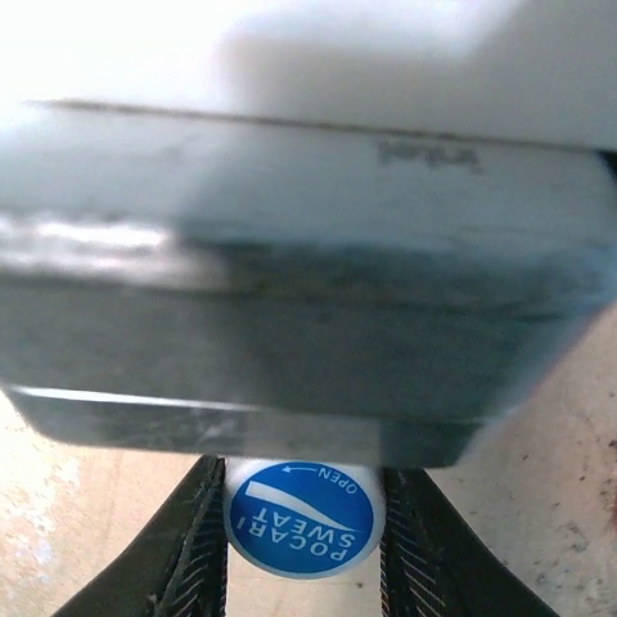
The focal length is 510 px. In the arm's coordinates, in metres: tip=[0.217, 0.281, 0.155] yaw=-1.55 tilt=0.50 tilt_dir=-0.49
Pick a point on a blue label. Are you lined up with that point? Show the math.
Blue label: at (277, 513)
Where the gripper would land: (227, 359)
Gap right in the picture ≈ -0.011 m, ignoring height (the point only appears right of the landing spot because of the viewpoint)
Gap up in the picture ≈ 0.006 m, ignoring height (the point only appears below the landing spot because of the viewpoint)
Picture right, in the arm's axes = (cos(yaw), sin(yaw)) = (cos(-1.55), sin(-1.55)) = (0.021, -1.000)
Picture up, in the arm's axes = (-sin(yaw), cos(yaw)) = (1.000, 0.021)
Move = gap right · picture right + gap up · picture up = -0.011 · (0.021, -1.000) + 0.006 · (1.000, 0.021) = (0.006, 0.011) m
Target = tip + move = (0.217, 0.281) + (0.006, 0.011) = (0.223, 0.292) m
Distance to move = √(0.006² + 0.011²) = 0.013 m
Lined up (within 0.02 m)? 0.013 < 0.02, so yes
